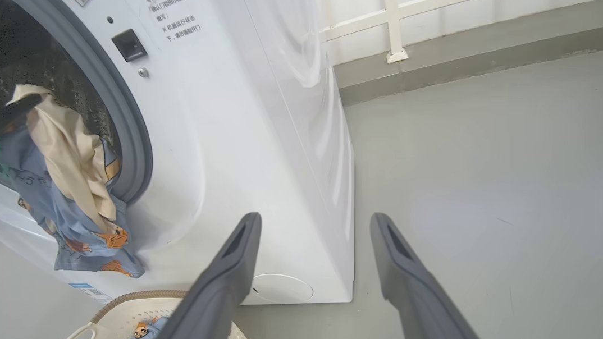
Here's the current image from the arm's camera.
How much farther the point at (412,27) is than the point at (132,211) from the camera: 587 mm.
Of the point at (598,264) and the point at (213,144), the lower depth value goes to the point at (213,144).
Between the point at (127,84) and the point at (572,23), the object deeper in the scene is the point at (572,23).
The point at (132,211) and the point at (598,264) sit about 641 mm from each other.
The Euclidean distance from the point at (412,27) to the point at (127,84) measures 985 mm.
From the viewpoint of this photo, the point at (553,24) is 782 mm away.
Between the point at (553,24) and the point at (572,23), the distance is 46 mm.
